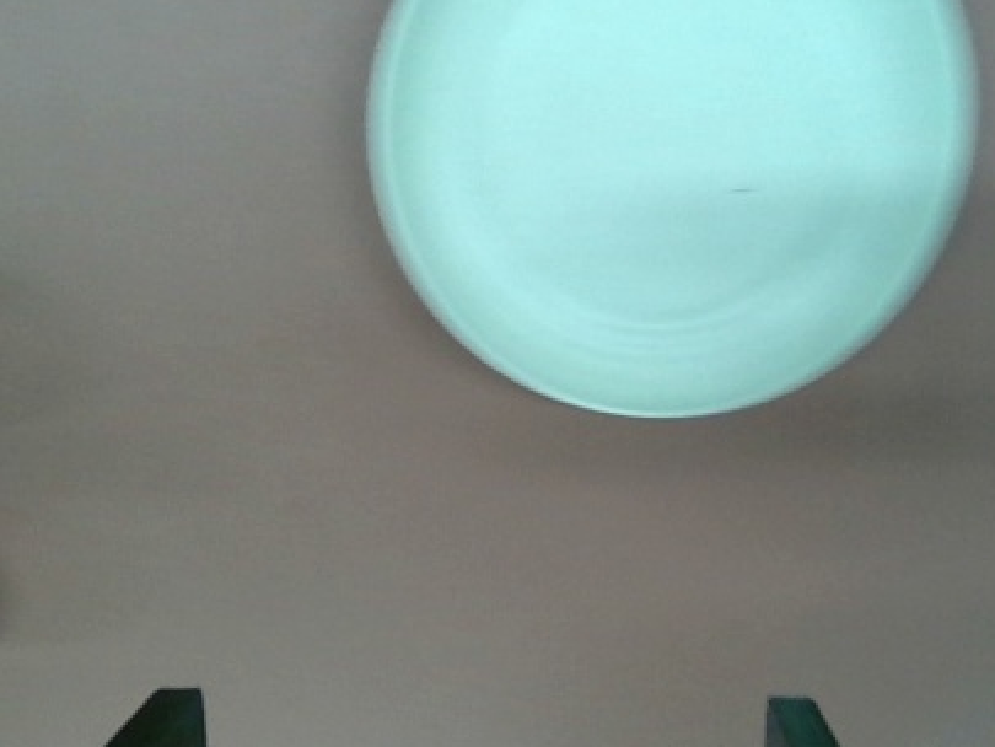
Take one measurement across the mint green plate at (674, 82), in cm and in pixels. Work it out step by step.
Real span ≈ 23.4 cm
Opposite edges: (369, 115), (974, 115)
Span in pixels = 974 − 369 = 605 px
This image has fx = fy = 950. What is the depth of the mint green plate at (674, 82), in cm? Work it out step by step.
Distance from the camera = focal length × real span ÷ span in pixels = 950 × 23.4 ÷ 605 = 36.7 cm
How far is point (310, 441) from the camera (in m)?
0.439
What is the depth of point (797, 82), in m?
0.377
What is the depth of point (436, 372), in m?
0.427
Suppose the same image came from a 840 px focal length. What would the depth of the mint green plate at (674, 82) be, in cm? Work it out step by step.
Distance from the camera = focal length × real span ÷ span in pixels = 840 × 23.4 ÷ 605 = 32.5 cm
